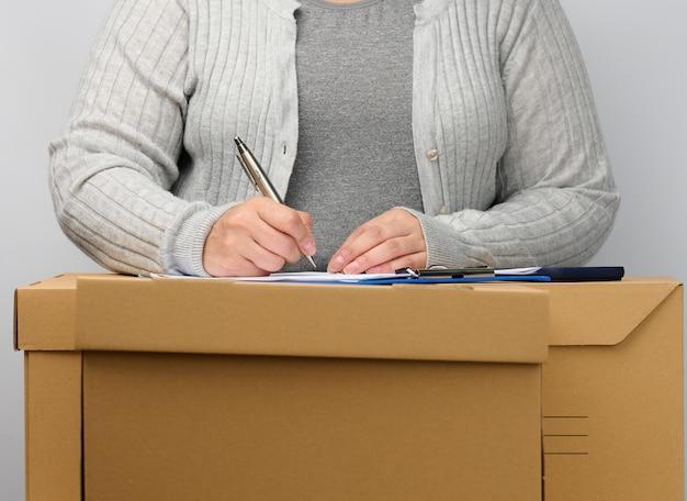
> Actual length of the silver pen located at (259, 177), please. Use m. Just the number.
0.16
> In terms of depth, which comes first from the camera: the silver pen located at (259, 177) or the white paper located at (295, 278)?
white paper
